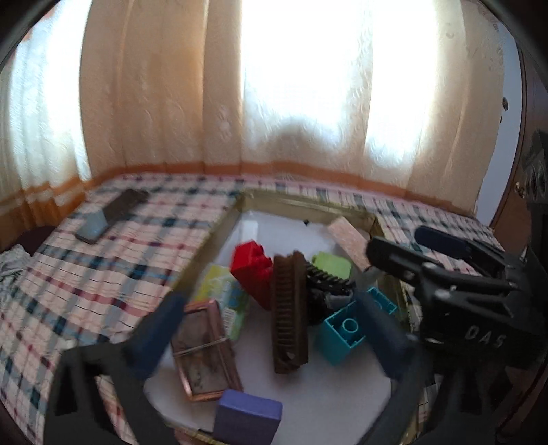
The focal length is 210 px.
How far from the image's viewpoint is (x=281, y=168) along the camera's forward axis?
18.29 inches

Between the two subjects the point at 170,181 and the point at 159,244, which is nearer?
the point at 159,244

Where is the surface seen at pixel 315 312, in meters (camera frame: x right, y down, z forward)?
(0.039, 0.064, 0.161)

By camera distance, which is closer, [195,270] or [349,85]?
[195,270]

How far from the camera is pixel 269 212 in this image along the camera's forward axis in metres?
0.312

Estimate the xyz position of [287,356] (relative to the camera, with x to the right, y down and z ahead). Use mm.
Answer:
(13, 83, 124)

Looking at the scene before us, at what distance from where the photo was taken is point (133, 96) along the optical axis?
31.7 cm

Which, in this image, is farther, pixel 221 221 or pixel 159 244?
pixel 159 244

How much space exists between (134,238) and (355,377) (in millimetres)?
319

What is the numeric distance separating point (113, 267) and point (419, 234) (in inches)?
13.48

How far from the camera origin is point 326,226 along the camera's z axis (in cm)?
30.2

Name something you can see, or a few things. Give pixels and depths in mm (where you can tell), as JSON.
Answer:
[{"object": "speckled pink slab", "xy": [349, 240], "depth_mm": 216}, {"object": "ridged brown brush", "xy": [289, 308], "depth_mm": 139}, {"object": "matte purple box", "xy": [247, 419]}, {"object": "printed yellow-green carton", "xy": [226, 294], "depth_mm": 172}, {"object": "grey slab", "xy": [92, 228], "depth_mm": 260}, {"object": "shallow tray", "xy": [219, 236], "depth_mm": 227}]

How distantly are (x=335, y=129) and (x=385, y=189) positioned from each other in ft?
0.646

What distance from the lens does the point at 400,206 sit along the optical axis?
41.9cm

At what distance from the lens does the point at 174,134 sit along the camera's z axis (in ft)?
1.299

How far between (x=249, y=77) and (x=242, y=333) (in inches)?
15.85

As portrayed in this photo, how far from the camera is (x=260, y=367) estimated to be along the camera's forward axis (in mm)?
146

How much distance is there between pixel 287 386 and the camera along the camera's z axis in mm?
135
